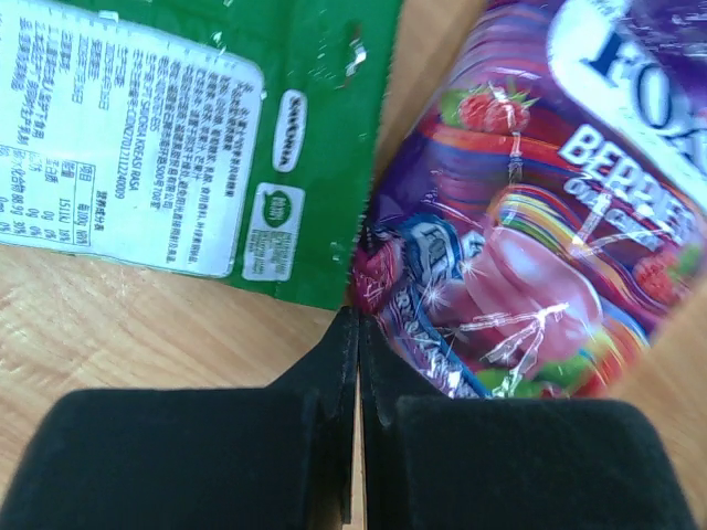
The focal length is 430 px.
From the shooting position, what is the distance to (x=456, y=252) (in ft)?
0.423

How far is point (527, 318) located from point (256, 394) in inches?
4.62

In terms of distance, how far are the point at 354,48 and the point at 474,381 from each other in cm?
10.6

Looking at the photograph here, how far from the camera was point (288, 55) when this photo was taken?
4.50 inches

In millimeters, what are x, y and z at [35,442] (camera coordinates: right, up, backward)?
(-25, -13, -32)

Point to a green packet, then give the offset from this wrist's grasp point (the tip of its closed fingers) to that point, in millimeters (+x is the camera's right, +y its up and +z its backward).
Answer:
[221, 133], offset (-35, 53, 40)

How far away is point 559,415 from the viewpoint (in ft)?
0.110

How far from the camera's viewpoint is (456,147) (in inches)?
4.90

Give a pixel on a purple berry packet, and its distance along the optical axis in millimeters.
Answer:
[530,254], 132 millimeters

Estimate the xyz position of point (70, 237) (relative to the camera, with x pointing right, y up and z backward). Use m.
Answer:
(-0.072, 0.008, -0.106)

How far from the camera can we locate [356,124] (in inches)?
4.93

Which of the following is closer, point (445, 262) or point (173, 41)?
point (173, 41)

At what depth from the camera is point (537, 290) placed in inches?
5.27

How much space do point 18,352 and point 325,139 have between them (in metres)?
0.113

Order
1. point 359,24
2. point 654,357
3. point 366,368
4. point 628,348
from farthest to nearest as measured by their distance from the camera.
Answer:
point 654,357 > point 628,348 > point 359,24 > point 366,368

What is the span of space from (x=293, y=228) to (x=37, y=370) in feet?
0.300

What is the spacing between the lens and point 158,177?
107 millimetres

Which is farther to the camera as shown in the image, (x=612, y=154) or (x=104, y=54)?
(x=612, y=154)

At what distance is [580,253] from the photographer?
134mm
